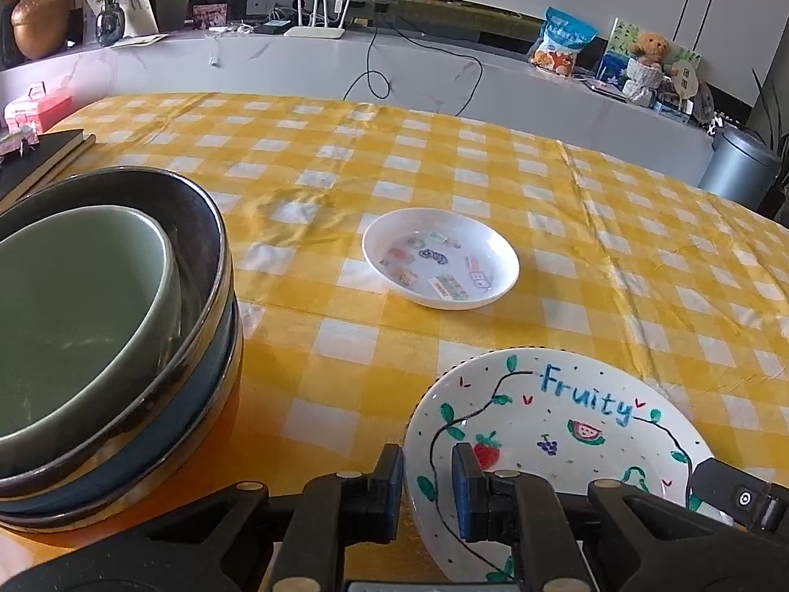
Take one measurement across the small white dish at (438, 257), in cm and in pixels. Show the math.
Actual size ≈ 9.3 cm
Opposite edges: (364, 232), (513, 285)
Apparent size = √((513 − 364)² + (285 − 232)²) = 158 px
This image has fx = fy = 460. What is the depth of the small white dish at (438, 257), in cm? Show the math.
Distance from the camera = focal length × actual size ÷ apparent size = 460 × 9.3 ÷ 158 = 27.1 cm
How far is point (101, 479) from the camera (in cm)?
8.2
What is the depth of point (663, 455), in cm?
18.7
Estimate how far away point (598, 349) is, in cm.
25.7
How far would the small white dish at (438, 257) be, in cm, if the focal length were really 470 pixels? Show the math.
Distance from the camera = focal length × actual size ÷ apparent size = 470 × 9.3 ÷ 158 = 27.7 cm
